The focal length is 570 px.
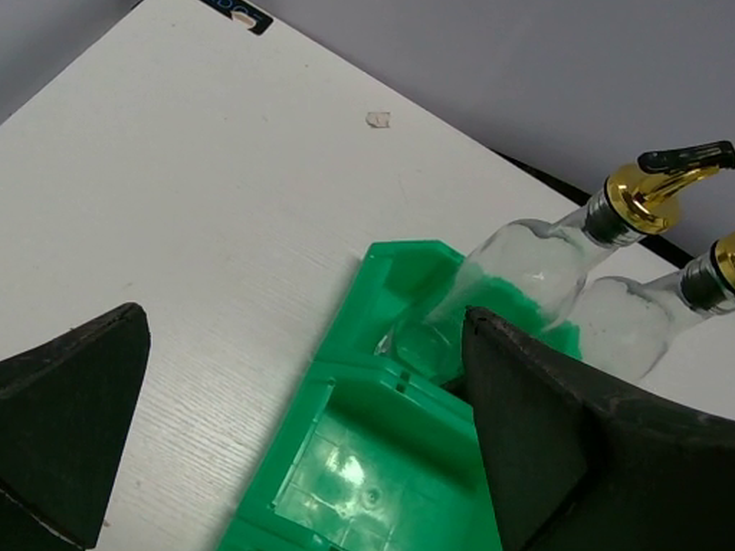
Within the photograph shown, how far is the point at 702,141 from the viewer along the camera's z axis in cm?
57.7

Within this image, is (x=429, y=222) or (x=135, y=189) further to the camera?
(x=429, y=222)

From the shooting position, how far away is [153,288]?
0.432 meters

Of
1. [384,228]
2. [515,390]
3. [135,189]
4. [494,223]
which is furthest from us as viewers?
[494,223]

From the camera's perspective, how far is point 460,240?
563 millimetres

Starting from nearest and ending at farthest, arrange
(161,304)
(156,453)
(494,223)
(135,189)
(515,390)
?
1. (515,390)
2. (156,453)
3. (161,304)
4. (135,189)
5. (494,223)

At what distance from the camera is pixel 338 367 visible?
16.08 inches

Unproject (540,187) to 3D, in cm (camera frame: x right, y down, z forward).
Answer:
(18.9, -9.7, 63.3)

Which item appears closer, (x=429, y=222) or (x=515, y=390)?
(x=515, y=390)

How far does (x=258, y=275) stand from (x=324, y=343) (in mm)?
86

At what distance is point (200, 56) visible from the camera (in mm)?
539

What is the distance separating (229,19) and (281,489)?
46.5 cm

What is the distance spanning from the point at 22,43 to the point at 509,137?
0.501 m

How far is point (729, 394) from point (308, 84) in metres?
0.538

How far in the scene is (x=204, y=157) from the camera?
495mm

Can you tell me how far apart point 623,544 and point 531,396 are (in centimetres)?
3.1

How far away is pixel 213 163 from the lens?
0.497m

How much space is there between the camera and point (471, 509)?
17.75 inches

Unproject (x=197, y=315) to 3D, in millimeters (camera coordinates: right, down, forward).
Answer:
(-133, 32, 436)

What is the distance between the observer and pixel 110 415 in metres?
0.121

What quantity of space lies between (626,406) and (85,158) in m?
0.474

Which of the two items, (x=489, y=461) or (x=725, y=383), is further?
(x=725, y=383)

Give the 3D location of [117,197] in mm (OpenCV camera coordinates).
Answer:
(-207, -64, 450)
